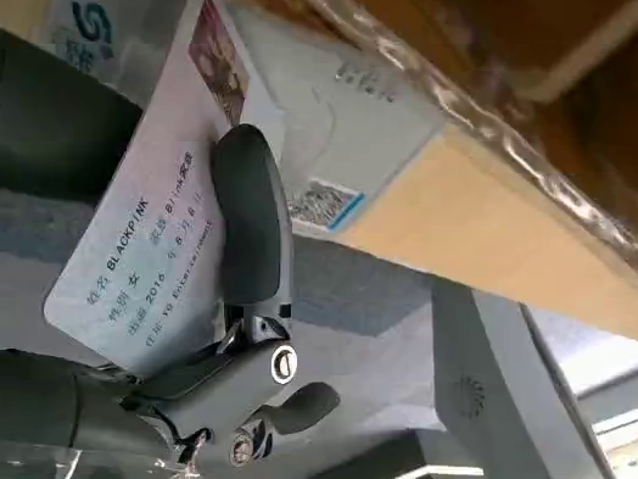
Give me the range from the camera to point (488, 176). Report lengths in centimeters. 25 cm
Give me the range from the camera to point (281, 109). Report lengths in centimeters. 16 cm
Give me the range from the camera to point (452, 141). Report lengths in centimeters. 22 cm
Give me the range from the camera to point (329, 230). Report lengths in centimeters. 22 cm
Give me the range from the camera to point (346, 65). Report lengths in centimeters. 16 cm
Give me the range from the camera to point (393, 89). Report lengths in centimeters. 17 cm
